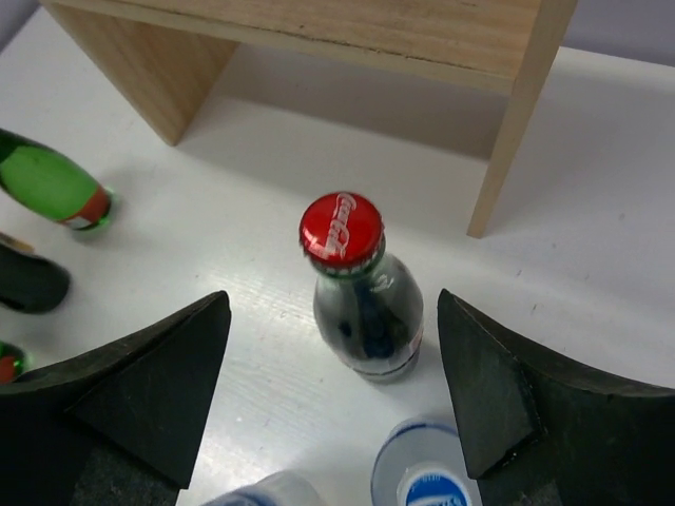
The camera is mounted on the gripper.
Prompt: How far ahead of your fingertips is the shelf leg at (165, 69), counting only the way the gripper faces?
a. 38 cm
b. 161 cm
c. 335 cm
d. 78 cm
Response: a

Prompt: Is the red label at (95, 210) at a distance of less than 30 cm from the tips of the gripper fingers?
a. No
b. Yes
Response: a

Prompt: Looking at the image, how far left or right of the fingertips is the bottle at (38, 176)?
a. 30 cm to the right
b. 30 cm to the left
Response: b

